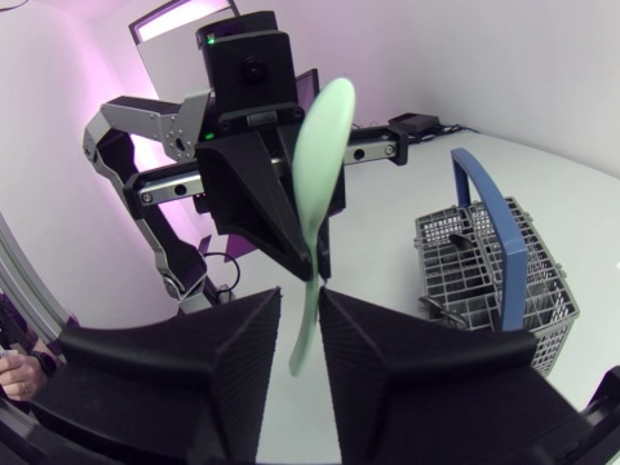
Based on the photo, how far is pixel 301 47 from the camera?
1849 mm

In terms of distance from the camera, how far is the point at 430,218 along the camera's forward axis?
0.37 m

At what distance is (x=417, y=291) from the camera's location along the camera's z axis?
0.43 meters

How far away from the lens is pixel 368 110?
1.60 meters

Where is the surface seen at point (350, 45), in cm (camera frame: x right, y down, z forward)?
(23.1, -102.4, 137.4)

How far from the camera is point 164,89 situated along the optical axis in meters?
1.77

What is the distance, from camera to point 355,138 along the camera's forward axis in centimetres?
16.3

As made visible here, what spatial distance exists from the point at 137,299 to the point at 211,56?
1.83 metres

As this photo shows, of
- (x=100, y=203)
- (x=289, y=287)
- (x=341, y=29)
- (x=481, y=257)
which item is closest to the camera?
(x=481, y=257)

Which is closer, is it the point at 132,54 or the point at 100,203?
the point at 100,203

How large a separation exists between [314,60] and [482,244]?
217.9cm

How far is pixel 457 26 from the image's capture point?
25.65 inches

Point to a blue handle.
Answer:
(496, 209)

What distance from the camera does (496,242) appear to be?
28.4 centimetres

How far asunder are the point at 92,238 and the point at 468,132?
1.91m

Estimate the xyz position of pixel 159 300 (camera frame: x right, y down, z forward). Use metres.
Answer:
(-1.024, 0.476, 1.789)

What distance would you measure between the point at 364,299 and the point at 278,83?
0.38m

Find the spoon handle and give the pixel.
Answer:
(308,310)

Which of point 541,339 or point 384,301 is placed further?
point 384,301
